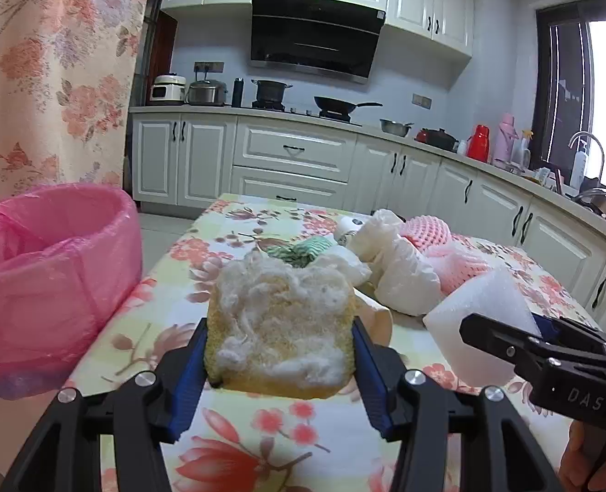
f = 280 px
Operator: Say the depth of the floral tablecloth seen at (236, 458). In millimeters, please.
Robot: 130 mm
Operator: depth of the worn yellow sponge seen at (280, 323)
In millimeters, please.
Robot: 105 mm
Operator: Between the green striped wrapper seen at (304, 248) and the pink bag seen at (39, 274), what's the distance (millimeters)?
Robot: 262 mm
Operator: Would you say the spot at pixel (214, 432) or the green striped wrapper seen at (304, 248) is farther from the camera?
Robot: the green striped wrapper seen at (304, 248)
